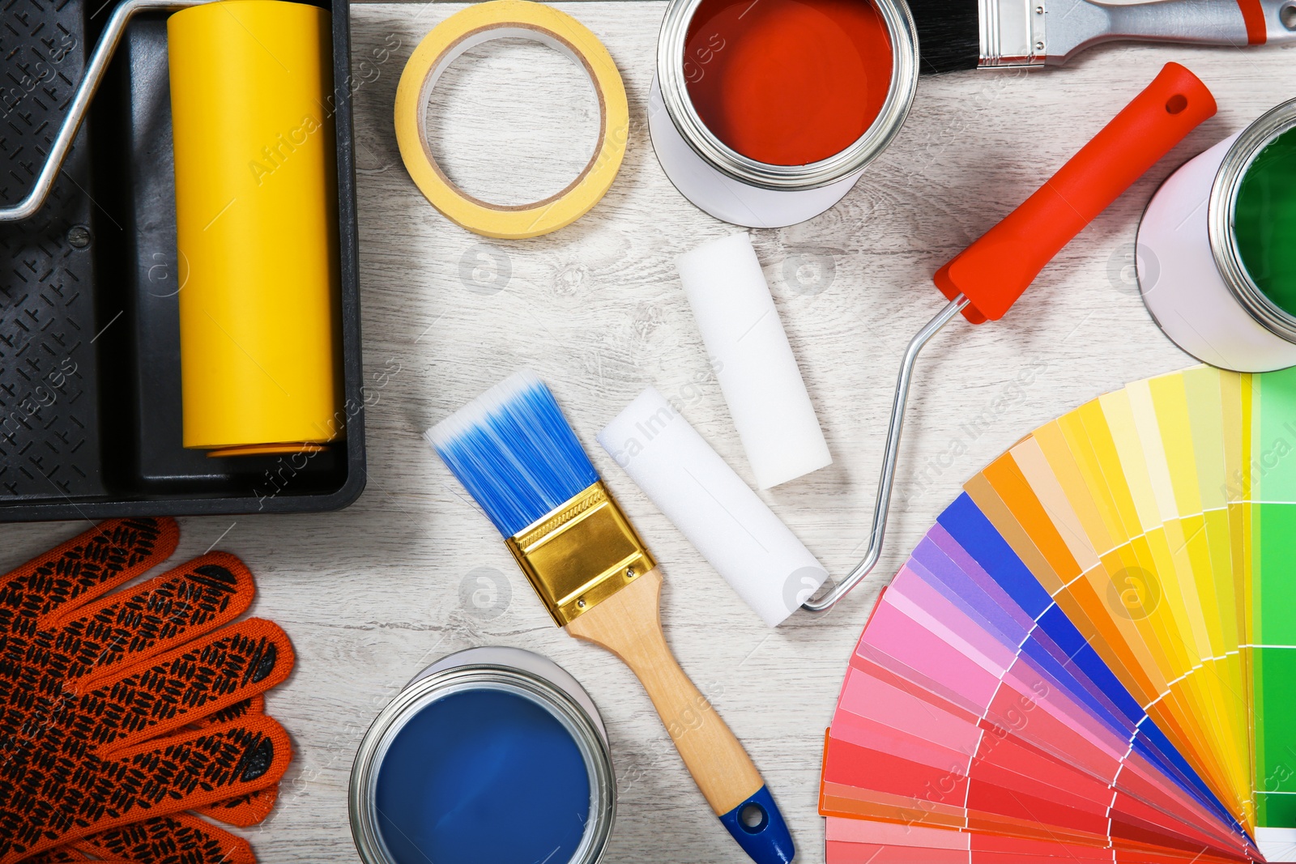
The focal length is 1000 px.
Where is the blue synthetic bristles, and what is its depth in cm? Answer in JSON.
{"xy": [513, 453], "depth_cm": 40.7}
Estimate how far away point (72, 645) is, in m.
0.408
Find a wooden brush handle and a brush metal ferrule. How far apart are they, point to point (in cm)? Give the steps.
Wooden brush handle: at (671, 691), depth ≈ 41.1 cm
Brush metal ferrule: at (581, 553), depth ≈ 40.9 cm
Gap across the image ≈ 6.8 cm
Depth gap = 41.1 - 40.9 = 0.2 cm
Straight-line distance = sqrt(gap across the image^2 + depth gap^2) = sqrt(6.8^2 + 0.2^2) = 6.8 cm
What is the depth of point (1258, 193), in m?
0.387
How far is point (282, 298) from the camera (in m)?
0.363
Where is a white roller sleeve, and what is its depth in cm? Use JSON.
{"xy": [753, 359], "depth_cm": 40.1}
